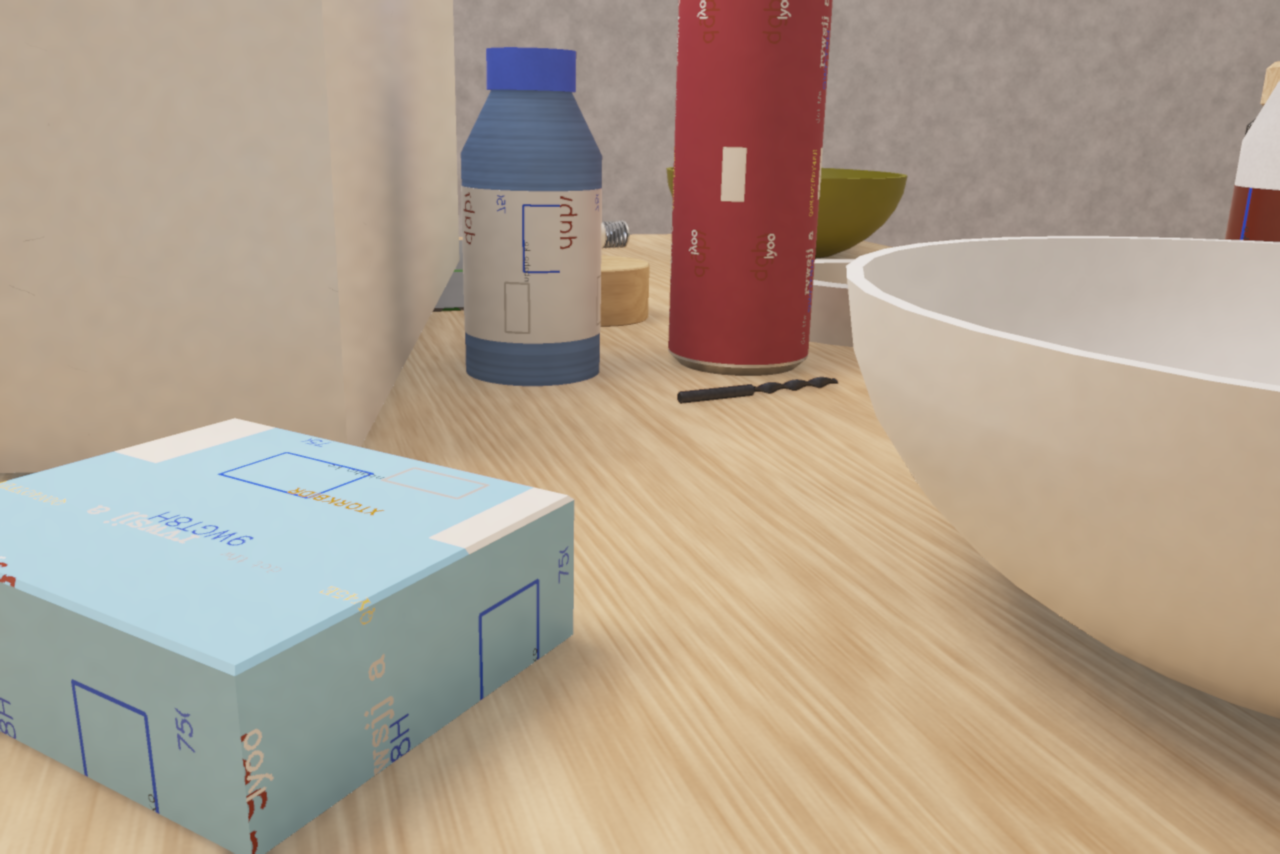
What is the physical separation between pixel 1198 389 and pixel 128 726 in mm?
137

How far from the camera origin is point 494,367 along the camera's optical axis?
363 millimetres

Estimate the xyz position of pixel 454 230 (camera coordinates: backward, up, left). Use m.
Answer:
(-0.613, 0.114, 0.107)

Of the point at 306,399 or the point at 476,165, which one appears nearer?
the point at 306,399

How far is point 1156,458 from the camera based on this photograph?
4.95 inches

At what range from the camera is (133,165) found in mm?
243

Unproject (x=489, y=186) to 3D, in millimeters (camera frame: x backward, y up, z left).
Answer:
(-346, 79, 49)

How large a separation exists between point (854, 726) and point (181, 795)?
0.096 meters

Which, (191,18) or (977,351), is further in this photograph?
(191,18)

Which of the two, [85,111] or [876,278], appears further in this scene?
[85,111]

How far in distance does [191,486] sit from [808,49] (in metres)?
0.257

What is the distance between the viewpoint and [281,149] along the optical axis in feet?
0.805

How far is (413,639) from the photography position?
0.150 metres

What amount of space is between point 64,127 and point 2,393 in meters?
0.066

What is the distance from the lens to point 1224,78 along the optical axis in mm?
3305

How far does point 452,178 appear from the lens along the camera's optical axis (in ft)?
1.969

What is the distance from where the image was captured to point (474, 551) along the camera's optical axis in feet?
0.521
